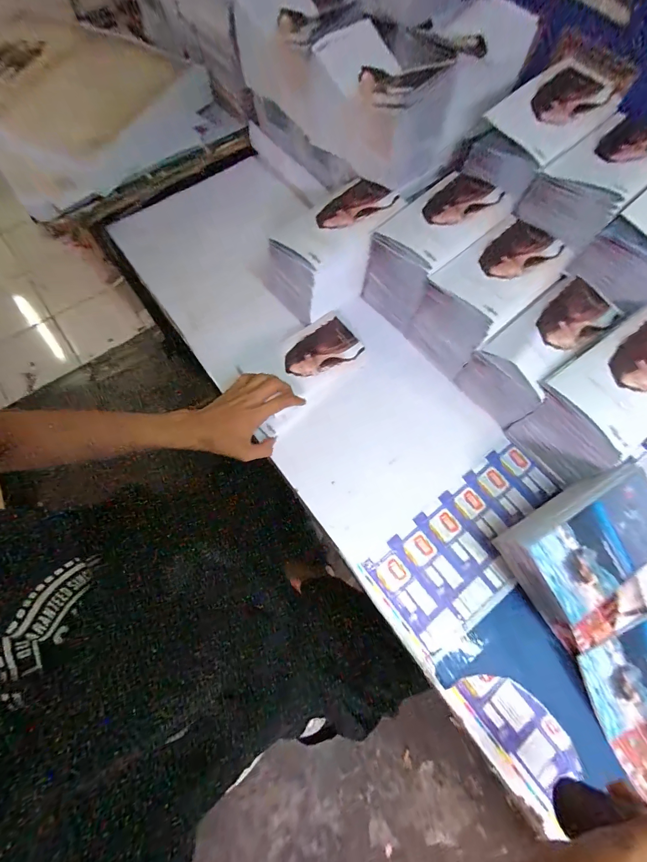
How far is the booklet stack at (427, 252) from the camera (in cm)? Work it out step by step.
Opposite edges: (487, 183), (375, 311)
Real size ≈ 26.2 cm
Apparent size = √((487 - 375)² + (311 - 183)²) = 170 px
Focal length ≈ 350 px
Depth = focal length · real size / apparent size = 350 · 26.2 / 170 = 53.9 cm
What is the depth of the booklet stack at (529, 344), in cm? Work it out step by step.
Opposite edges: (593, 290), (478, 406)
Real size ≈ 23.5 cm
Apparent size = √((593 - 478)² + (406 - 290)²) = 163 px
Depth = focal length · real size / apparent size = 350 · 23.5 / 163 = 50.5 cm
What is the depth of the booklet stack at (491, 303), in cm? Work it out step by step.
Opposite edges: (420, 352), (545, 233)
Real size ≈ 25.5 cm
Apparent size = √((545 - 420)² + (352 - 233)²) = 173 px
Depth = focal length · real size / apparent size = 350 · 25.5 / 173 = 51.6 cm
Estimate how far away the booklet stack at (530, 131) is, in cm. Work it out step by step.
Opposite edges: (475, 178), (592, 70)
Real size ≈ 22.1 cm
Apparent size = √((592 - 475)² + (178 - 70)²) = 159 px
Depth = focal length · real size / apparent size = 350 · 22.1 / 159 = 48.6 cm
